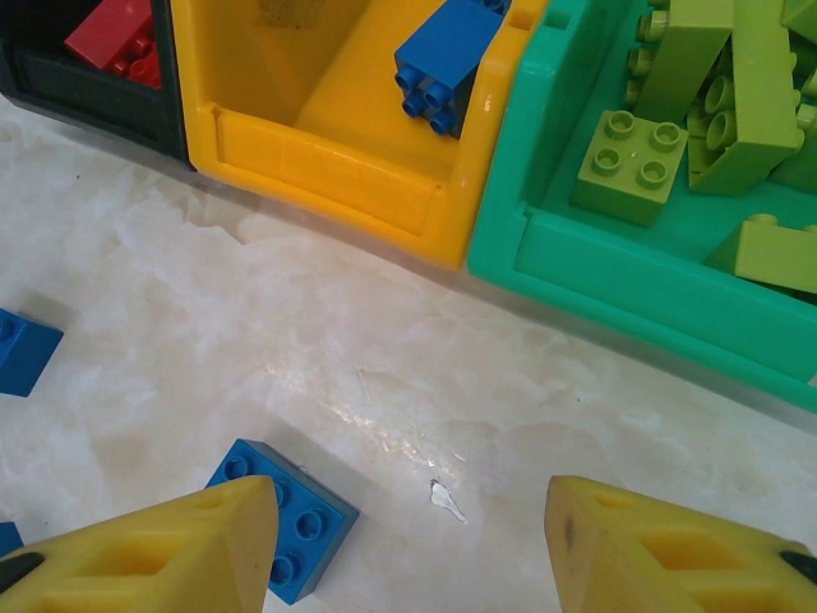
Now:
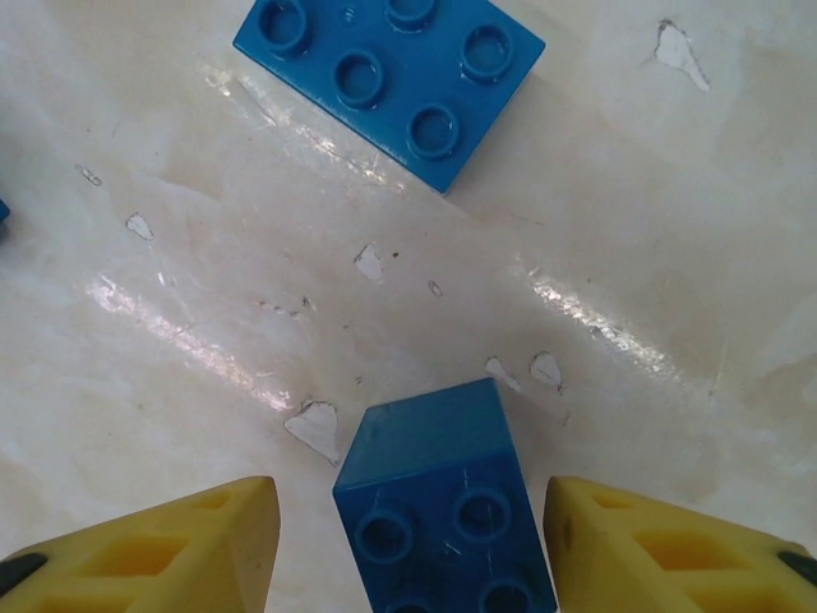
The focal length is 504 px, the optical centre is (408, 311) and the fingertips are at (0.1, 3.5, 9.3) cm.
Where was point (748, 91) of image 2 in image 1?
[489, 518]
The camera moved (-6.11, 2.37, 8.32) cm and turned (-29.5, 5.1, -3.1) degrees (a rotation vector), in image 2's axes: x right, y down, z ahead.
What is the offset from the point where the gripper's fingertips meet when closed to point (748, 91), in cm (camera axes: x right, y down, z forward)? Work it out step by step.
Match in image 1: (489, 518)
Lens distortion: small
Without the rotation = (489, 518) rotated by (29.5, -5.1, 3.1) degrees = (435, 249)
Parallax in x = 435 - 748 = -313 px
Pixels from centre = 435 - 408 = 27 px
Depth = (focal length * move right - pixels from centre * move ahead) / parallax = (504 * (-6.11) - 27 * 8.32) / (-313) = (-3079.44 - 224.64) / (-313) = -3304.08 / (-313) = 10.6 cm
Right of the camera ~ 7.3 cm
Down from the camera ~ -4.7 cm
From the fingertips = (right, down, depth) - fingertips = (7.3, -4.7, 10.6) - (0.1, 3.5, 9.3) = (7.2, -8.2, 1.3) cm
If I closed now, would that point be between the fingertips? no
